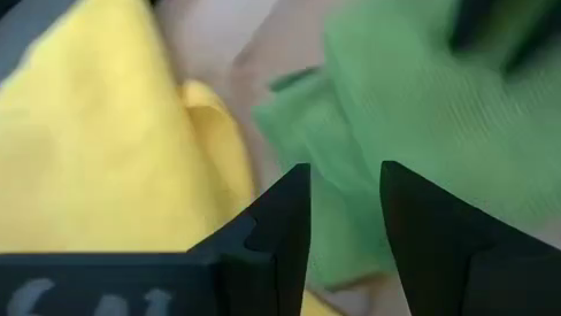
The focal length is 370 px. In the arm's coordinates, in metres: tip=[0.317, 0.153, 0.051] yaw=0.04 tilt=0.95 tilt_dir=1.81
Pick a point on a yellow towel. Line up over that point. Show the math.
Yellow towel: at (97, 166)
Spot straight below the gripper: (356, 203)
Gap right in the image ≈ -0.127 m
Gap up in the image ≈ 0.034 m
Image right, in the arm's axes = (cos(yaw), sin(yaw)) = (cos(0.04), sin(0.04)) = (0.999, 0.040)
Image up, in the arm's axes = (-sin(yaw), cos(yaw)) = (-0.040, 0.999)
Move = gap right × image right + gap up × image up = -0.127 × (0.999, 0.040) + 0.034 × (-0.040, 0.999) = (-0.128, 0.029) m
Target = tip + move = (0.317, 0.153) + (-0.128, 0.029) = (0.189, 0.182) m
Length of the move = √((-0.128)² + 0.029²) = 0.131 m
Lined up already (within 0.02 m)? 0.131 ≥ 0.02, so no
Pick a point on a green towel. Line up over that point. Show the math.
Green towel: at (531, 139)
Spot straight below the gripper: (356, 203)
Gap right in the image ≈ 0.059 m
Gap up in the image ≈ 0.016 m
Image right, in the arm's axes = (cos(yaw), sin(yaw)) = (cos(0.04), sin(0.04)) = (0.999, 0.040)
Image up, in the arm's axes = (-sin(yaw), cos(yaw)) = (-0.040, 0.999)
Move = gap right × image right + gap up × image up = 0.059 × (0.999, 0.040) + 0.016 × (-0.040, 0.999) = (0.058, 0.018) m
Target = tip + move = (0.317, 0.153) + (0.058, 0.018) = (0.375, 0.171) m
Length of the move = √(0.058² + 0.018²) = 0.061 m
Lined up already (within 0.02 m)? 0.061 ≥ 0.02, so no
